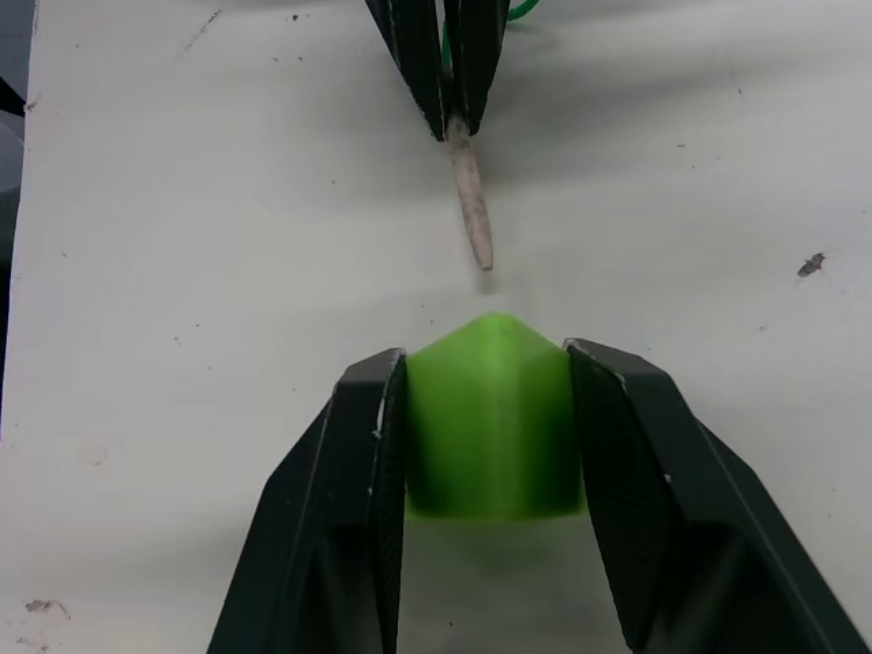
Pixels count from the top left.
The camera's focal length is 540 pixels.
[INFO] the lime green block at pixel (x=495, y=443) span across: 1.1 in.
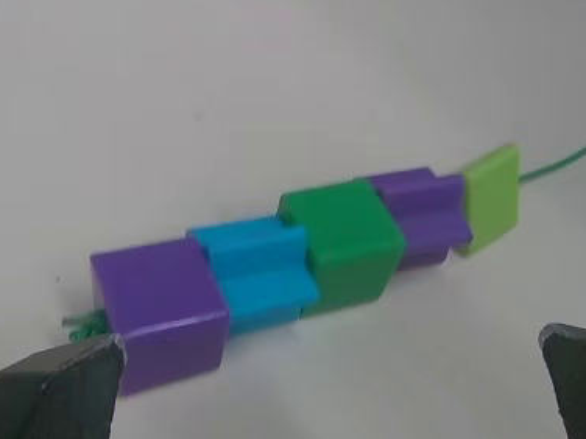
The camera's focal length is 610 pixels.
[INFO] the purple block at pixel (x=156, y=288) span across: 1.1 in.
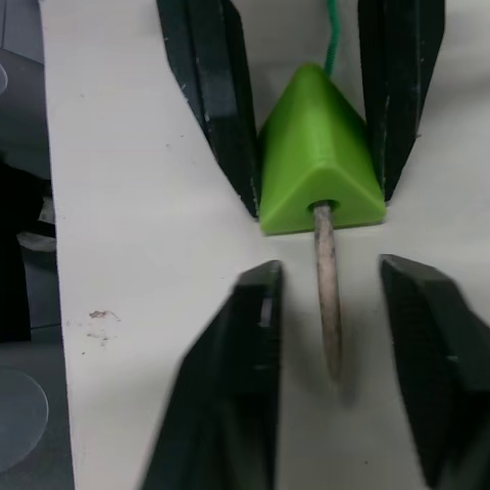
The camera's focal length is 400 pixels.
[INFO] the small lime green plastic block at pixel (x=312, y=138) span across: 1.0 in.
